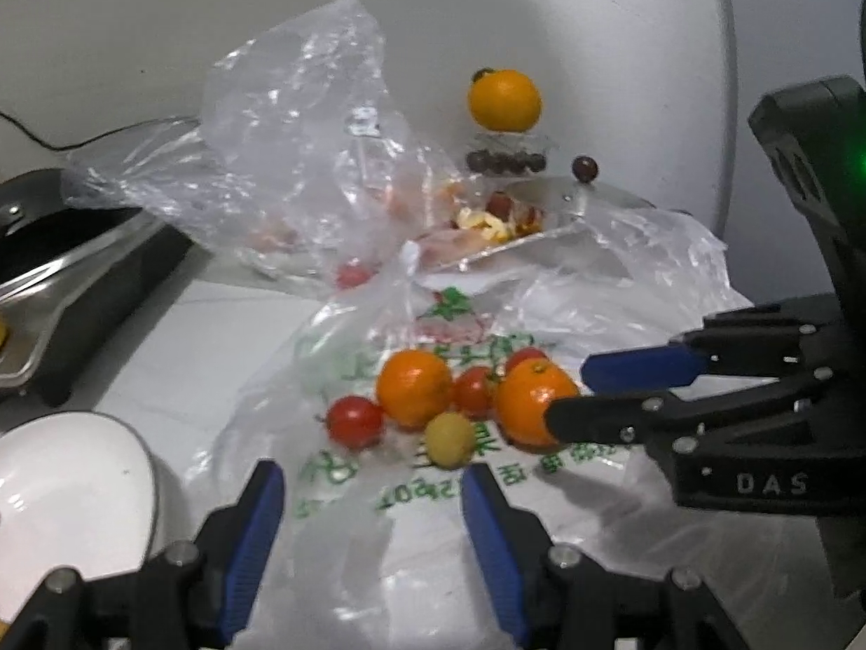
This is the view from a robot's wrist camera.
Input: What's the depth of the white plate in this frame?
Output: ~19.3 cm
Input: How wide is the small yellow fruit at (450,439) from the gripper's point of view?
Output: ~2.4 cm
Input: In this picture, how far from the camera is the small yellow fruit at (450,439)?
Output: ~19.4 cm
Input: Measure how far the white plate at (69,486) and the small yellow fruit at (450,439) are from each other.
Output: ~21.0 cm
